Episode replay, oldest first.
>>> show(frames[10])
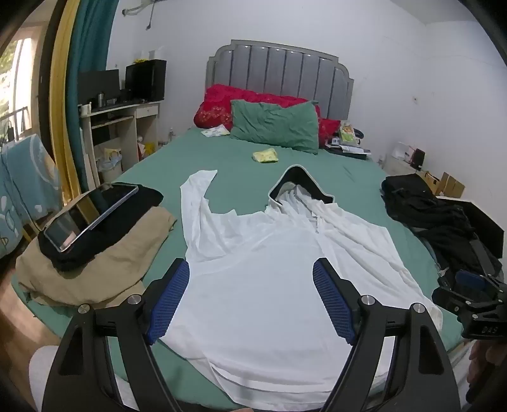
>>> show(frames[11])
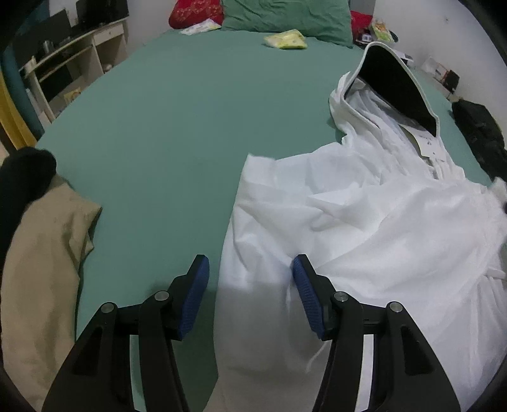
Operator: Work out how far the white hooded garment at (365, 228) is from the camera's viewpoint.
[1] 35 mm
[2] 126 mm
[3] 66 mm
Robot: 2
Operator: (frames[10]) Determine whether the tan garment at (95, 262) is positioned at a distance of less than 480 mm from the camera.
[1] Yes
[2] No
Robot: 1
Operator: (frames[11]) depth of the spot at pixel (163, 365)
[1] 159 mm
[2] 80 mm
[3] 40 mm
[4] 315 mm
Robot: 3
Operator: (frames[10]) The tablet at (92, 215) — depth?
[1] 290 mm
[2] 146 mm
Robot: 1
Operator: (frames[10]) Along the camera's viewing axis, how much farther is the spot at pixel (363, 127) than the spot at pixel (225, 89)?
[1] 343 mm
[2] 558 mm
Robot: 1
